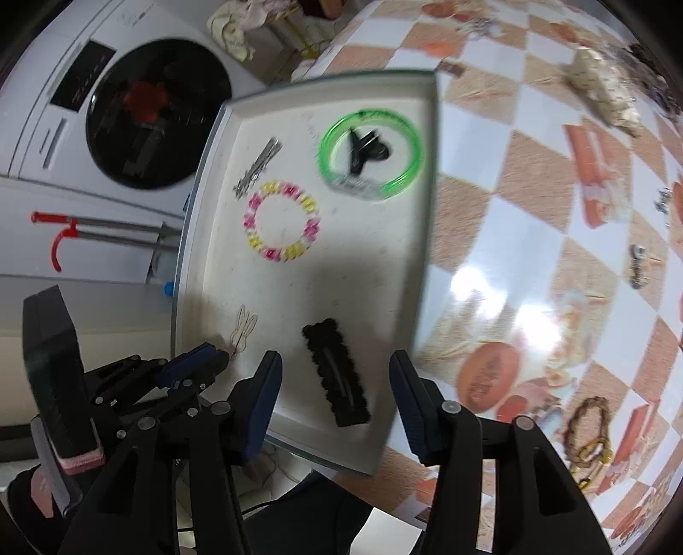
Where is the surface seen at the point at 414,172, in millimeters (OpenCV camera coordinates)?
(56, -83, 163)

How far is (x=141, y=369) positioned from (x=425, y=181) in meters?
0.25

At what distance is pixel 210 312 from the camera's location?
0.24m

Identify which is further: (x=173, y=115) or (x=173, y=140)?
(x=173, y=140)

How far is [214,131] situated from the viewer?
210 mm

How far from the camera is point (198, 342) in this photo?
0.25m

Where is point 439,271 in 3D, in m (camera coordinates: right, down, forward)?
(0.071, -0.013, 0.167)

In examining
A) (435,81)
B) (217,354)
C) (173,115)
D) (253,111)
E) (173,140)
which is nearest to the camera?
(435,81)

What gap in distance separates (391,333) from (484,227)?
98 millimetres

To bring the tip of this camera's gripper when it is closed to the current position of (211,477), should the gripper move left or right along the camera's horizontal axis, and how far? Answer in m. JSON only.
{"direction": "left", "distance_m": 0.032}

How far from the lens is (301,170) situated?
0.20m

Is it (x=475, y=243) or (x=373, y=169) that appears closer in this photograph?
(x=475, y=243)

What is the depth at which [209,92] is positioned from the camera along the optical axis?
0.59 metres

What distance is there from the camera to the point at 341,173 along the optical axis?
0.615 ft

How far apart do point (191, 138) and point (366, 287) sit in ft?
2.72

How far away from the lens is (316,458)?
0.527 ft

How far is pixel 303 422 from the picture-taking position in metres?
0.20

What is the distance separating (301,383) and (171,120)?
0.82 metres

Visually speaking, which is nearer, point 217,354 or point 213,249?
point 217,354

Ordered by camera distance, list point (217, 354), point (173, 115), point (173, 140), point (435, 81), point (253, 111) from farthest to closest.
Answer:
1. point (173, 140)
2. point (173, 115)
3. point (253, 111)
4. point (217, 354)
5. point (435, 81)

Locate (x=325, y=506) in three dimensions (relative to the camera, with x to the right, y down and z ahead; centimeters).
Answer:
(-1.2, 26.1, 24.1)

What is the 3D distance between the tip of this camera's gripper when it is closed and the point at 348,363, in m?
0.05

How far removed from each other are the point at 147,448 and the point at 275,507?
284 mm

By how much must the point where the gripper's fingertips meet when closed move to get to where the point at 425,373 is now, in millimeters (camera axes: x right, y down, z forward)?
(62, 20, 39)

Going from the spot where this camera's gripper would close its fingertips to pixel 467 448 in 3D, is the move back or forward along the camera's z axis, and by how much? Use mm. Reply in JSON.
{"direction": "back", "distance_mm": 72}

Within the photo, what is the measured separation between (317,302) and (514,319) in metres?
0.14

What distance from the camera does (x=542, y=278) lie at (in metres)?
0.14
